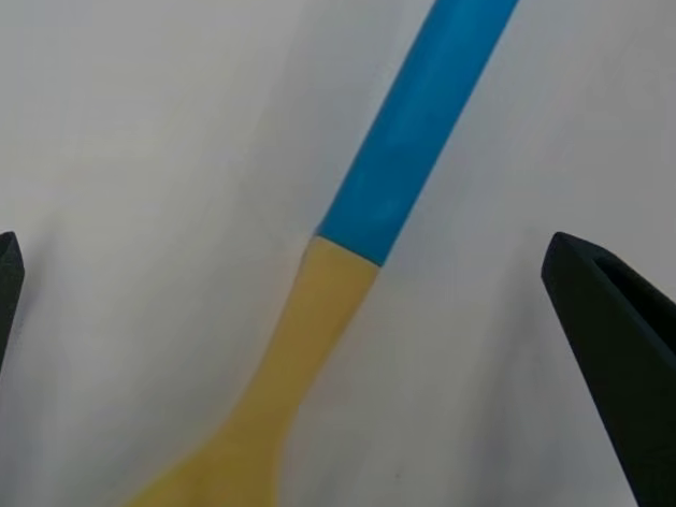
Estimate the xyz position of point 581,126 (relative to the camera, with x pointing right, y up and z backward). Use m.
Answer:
(0.052, 0.028, -0.162)

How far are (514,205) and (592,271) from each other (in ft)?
0.149

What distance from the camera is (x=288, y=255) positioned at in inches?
5.79

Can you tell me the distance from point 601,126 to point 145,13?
4.03 inches

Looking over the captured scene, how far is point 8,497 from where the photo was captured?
5.19 inches

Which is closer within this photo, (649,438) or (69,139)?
(649,438)

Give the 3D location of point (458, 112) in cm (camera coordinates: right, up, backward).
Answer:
(2.3, 2.8, -14.2)

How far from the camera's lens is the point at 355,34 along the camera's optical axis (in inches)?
6.07

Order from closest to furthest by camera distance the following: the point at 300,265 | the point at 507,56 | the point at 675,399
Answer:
the point at 675,399, the point at 300,265, the point at 507,56

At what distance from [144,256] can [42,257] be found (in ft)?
0.070

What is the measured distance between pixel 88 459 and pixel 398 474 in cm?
6.5

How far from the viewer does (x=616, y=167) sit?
0.532 ft

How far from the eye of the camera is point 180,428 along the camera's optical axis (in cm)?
14.0

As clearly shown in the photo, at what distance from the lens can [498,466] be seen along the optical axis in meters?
0.151

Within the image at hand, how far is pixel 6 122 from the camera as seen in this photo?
0.456 ft

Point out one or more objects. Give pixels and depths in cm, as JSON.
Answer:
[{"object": "spoon", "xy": [338, 298], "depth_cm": 13.8}]

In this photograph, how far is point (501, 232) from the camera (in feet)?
0.512

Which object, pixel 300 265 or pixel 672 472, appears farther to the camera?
pixel 300 265
